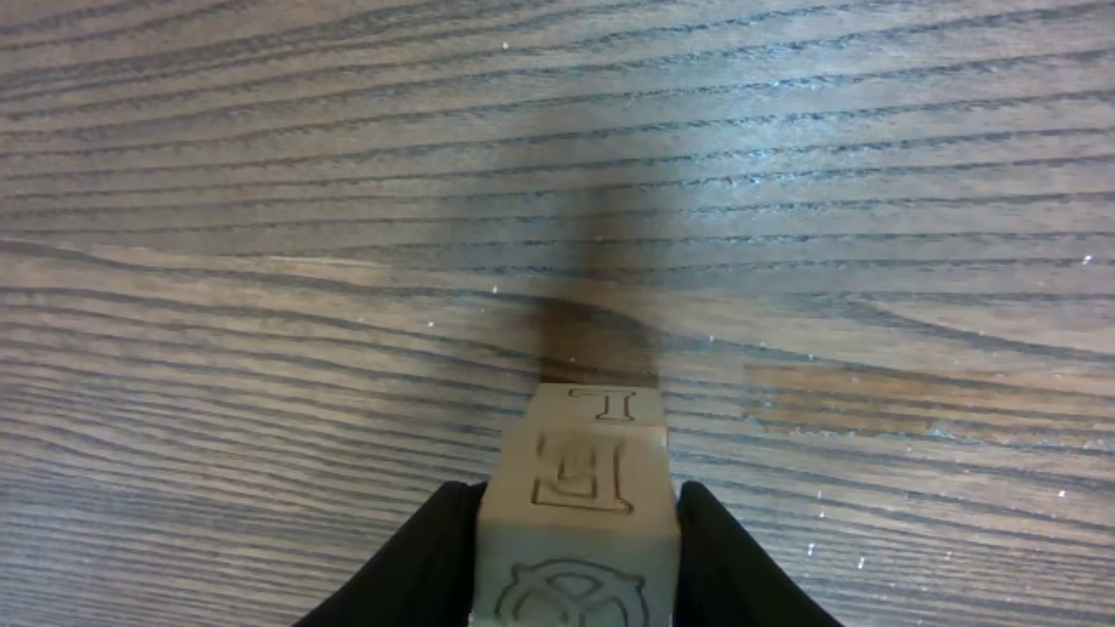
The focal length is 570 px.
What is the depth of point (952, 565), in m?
0.141
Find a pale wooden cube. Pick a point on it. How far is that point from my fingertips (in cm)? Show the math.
Where the fingertips would meet: pixel (553, 515), depth ≈ 9.5 cm
Pale wooden cube: pixel (579, 537), depth ≈ 7.7 cm
Ahead = object depth - fingertip depth = 7.7 - 9.5 = -1.8 cm
Right of the fingertips ≈ 0.4 cm
Down from the fingertips ≈ -0.3 cm
Straight-line distance = sqrt(ahead^2 + right^2 + down^2) = sqrt((-1.8)^2 + 0.4^2 + (-0.3)^2) = 1.9 cm
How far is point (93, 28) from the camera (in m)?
0.145
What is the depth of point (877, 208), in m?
0.130
